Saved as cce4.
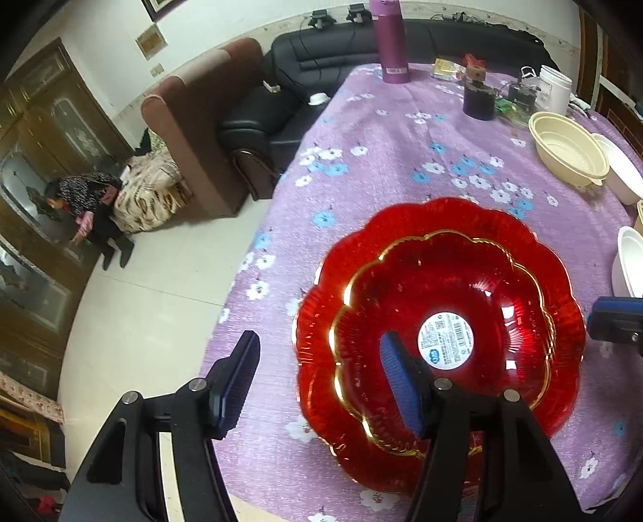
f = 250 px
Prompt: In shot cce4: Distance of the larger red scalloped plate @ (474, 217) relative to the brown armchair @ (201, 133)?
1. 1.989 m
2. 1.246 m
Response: 2

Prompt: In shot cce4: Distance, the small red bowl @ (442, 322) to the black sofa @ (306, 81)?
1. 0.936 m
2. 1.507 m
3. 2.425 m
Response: 2

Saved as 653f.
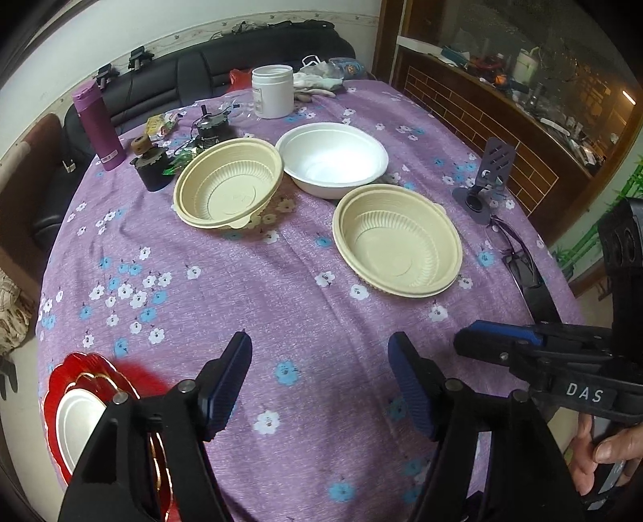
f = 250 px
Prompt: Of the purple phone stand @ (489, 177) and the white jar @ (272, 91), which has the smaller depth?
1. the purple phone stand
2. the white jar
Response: 1

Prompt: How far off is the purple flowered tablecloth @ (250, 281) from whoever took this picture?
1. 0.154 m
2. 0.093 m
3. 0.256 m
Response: 3

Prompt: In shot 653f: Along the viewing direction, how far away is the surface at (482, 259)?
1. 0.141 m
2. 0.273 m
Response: 2

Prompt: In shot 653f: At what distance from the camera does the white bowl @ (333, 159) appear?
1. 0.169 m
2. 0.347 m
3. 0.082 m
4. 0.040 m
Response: 2

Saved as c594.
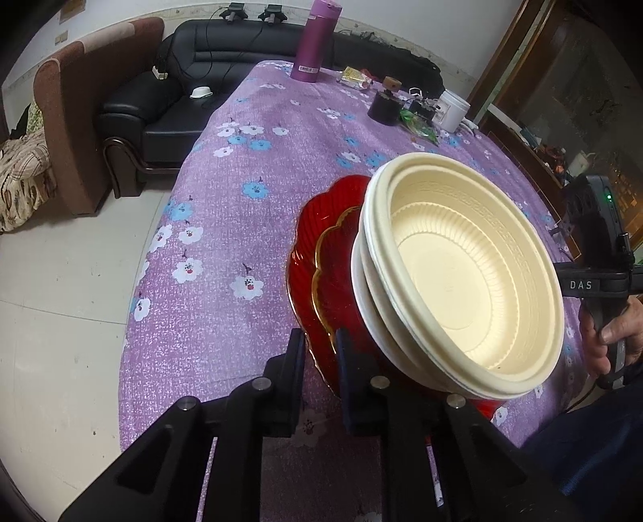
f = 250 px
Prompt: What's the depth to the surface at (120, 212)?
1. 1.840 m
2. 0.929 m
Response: 2

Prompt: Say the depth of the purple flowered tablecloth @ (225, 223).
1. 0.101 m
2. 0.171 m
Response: 2

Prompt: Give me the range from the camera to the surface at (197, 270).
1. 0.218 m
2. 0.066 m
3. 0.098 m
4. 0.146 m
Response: 4

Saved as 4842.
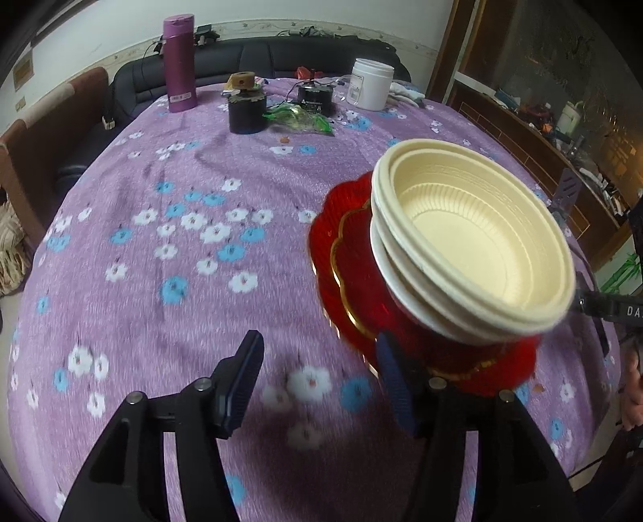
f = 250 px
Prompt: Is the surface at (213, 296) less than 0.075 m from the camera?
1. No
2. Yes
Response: 1

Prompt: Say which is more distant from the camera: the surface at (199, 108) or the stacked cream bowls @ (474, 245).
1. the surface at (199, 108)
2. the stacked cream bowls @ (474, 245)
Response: 1

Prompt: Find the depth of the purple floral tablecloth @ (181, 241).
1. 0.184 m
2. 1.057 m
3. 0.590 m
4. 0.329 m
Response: 1

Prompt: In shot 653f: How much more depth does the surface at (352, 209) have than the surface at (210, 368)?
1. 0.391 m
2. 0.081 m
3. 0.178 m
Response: 3

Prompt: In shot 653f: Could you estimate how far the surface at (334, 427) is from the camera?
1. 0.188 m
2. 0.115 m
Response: 1

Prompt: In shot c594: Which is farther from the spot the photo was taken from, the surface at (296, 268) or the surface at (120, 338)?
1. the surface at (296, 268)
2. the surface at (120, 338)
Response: 2

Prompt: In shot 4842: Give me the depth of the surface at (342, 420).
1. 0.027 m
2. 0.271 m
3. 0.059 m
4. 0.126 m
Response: 4

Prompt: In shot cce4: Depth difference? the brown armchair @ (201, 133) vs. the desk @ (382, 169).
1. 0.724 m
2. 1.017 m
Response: 1

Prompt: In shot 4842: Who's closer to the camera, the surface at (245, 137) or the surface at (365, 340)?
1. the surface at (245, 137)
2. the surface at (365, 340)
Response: 2

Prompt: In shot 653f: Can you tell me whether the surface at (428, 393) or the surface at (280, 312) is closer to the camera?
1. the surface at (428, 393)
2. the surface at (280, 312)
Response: 1

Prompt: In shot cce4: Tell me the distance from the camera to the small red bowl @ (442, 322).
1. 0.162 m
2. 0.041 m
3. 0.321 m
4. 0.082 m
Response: 1

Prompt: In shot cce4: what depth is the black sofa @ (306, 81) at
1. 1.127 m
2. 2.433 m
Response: 1

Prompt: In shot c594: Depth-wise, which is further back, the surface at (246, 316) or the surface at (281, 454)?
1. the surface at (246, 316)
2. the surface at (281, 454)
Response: 1

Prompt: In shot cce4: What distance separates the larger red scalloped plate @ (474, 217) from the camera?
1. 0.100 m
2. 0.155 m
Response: 2

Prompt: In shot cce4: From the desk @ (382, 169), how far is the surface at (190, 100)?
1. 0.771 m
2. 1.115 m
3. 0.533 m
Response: 2

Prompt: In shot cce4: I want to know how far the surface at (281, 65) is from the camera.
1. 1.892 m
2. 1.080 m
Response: 2

